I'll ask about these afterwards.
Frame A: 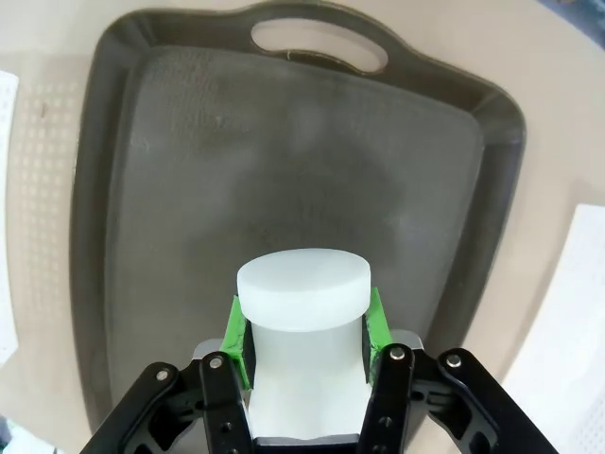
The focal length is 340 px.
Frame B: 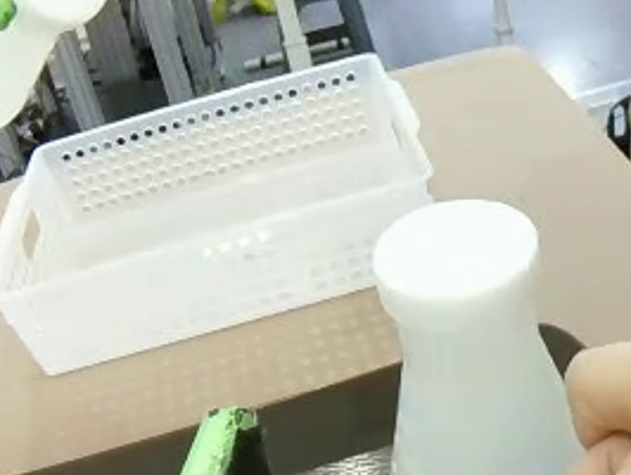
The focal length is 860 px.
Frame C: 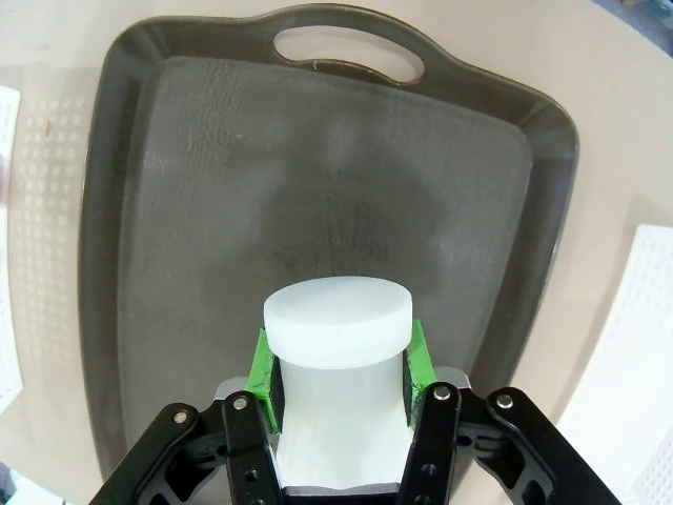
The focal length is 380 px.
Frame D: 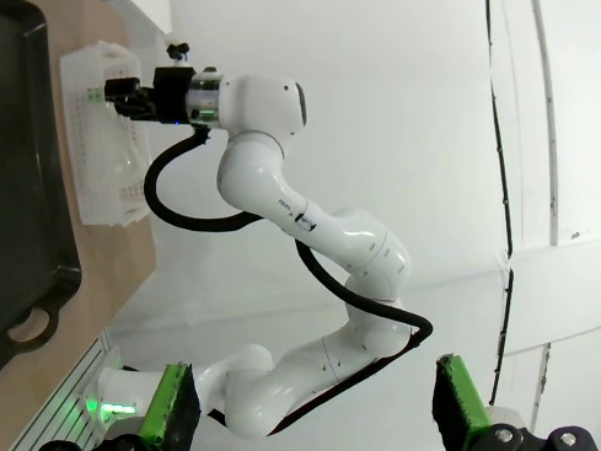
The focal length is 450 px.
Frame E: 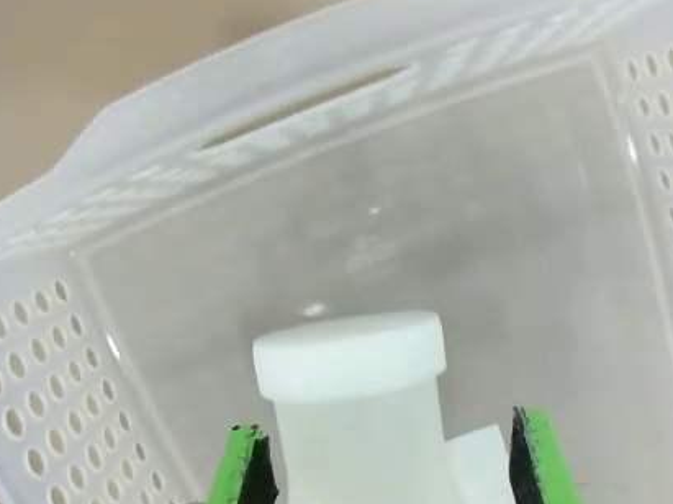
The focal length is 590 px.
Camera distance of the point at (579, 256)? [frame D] 158.9 cm or so.
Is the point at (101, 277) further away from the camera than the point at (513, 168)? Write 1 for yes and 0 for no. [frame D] 0
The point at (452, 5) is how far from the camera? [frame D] I'd say 133.4 cm.
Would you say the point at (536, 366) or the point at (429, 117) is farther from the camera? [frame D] Farther: the point at (536, 366)
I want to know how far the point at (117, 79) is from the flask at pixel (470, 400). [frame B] approx 267.1 cm
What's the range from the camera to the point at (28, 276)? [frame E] Estimated at 16.4 cm.
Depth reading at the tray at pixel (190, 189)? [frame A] That's 21.6 cm.
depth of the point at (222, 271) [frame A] Somewhere near 23.1 cm.
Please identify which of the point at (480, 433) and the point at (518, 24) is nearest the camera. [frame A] The closer one is the point at (480, 433).
